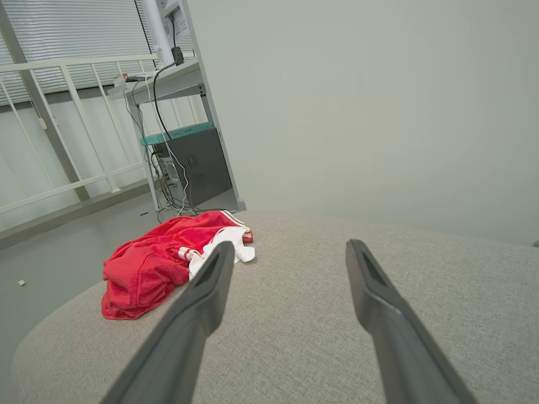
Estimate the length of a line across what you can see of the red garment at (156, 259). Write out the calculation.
Physical size ≈ 21.6 cm
Endpoints: (101, 309), (211, 211)
Apparent size = sqrt((211 - 101)^2 + (309 - 211)^2) = 147 px
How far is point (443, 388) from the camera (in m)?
0.056
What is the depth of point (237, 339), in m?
0.275
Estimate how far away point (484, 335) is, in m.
0.222
